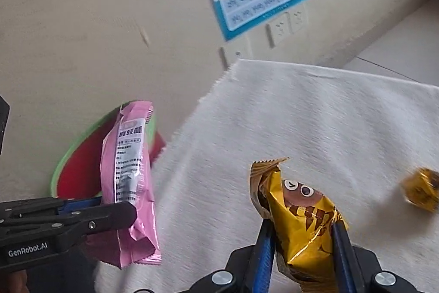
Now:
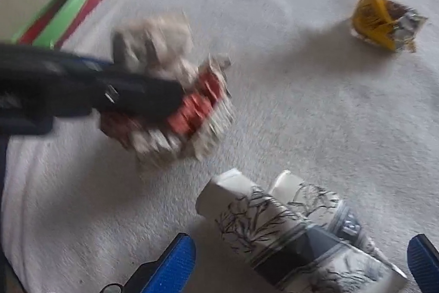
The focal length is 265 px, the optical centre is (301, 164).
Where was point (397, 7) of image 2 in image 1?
[437, 178]
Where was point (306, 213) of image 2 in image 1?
out of view
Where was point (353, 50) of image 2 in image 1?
[408, 215]
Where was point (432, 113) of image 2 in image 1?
out of view
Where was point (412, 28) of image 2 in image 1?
out of view
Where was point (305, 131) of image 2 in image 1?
hidden
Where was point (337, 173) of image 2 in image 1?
out of view
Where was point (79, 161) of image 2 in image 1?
out of view
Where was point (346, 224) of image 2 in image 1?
out of view
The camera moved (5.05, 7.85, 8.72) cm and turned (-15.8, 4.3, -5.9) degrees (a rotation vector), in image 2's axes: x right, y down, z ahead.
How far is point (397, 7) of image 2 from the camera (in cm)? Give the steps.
Same point in image 1: (437, 178)
Lens distortion: too large to triangulate
Estimated depth ≈ 16.3 cm
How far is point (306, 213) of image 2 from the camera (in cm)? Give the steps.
Same point in image 1: out of view, so can't triangulate
Estimated depth ≈ 12.2 cm
